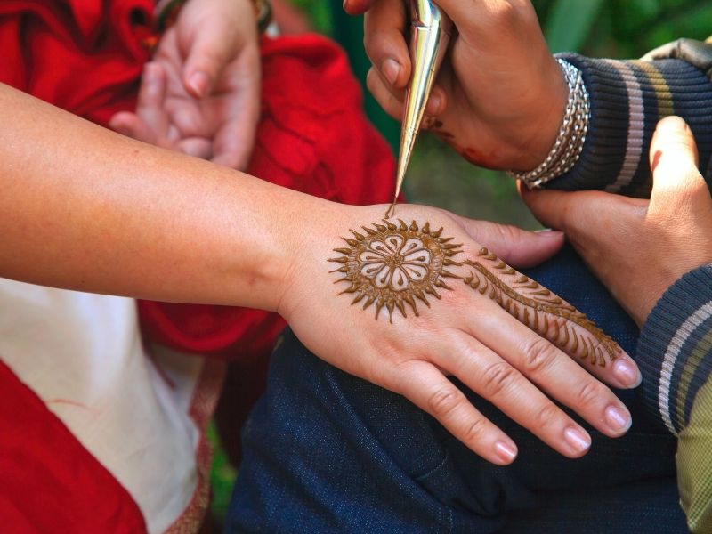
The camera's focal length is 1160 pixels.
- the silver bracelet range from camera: 541 millimeters
